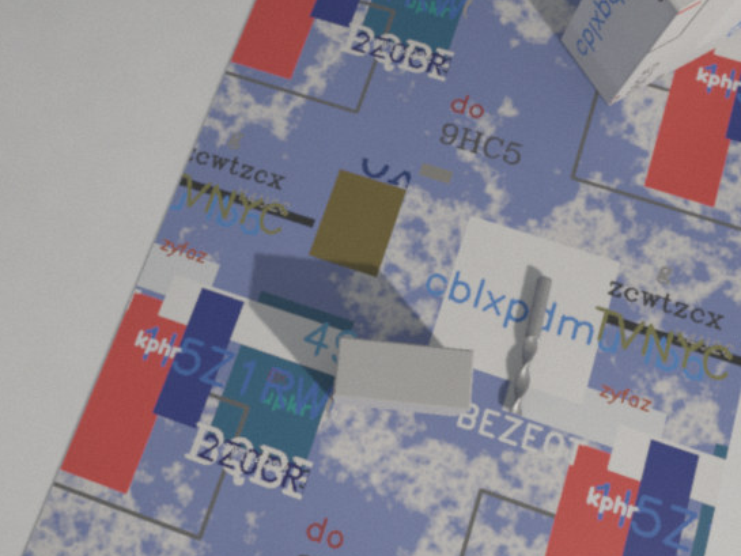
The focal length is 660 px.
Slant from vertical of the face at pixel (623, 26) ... 0°
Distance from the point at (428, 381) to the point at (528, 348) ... 0.064 meters
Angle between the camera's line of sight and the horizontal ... 75°
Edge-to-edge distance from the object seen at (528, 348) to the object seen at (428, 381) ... 0.023 meters
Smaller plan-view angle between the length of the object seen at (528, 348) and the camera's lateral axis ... 75°
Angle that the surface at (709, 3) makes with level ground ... 89°
